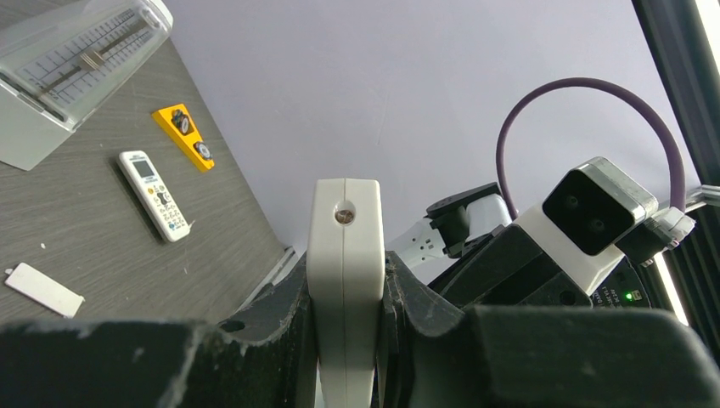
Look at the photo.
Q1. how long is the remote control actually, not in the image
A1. Approx. 13.0 cm

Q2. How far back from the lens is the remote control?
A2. Approx. 47.6 cm

